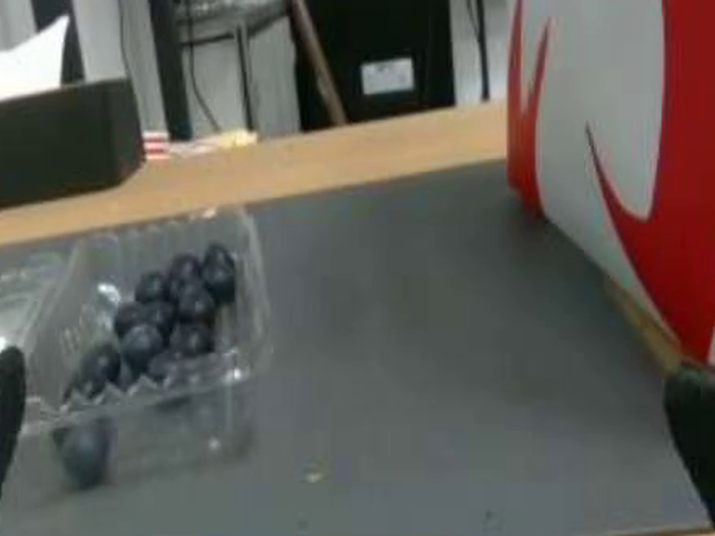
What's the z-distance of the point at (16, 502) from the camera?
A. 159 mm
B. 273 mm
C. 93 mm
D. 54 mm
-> B
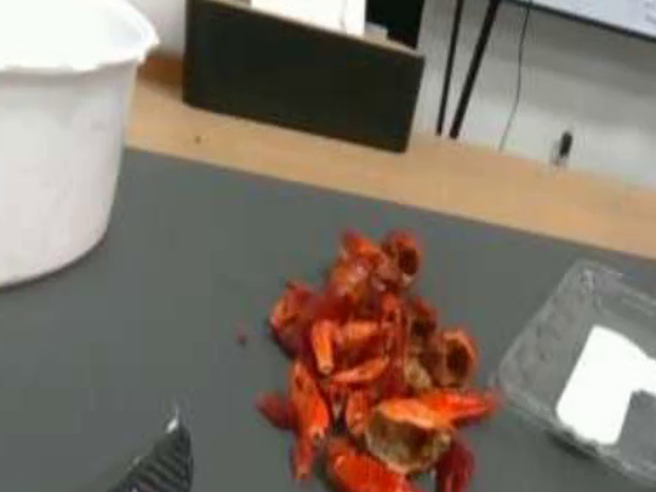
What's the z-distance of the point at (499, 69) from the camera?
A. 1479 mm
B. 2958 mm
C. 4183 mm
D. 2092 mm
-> B
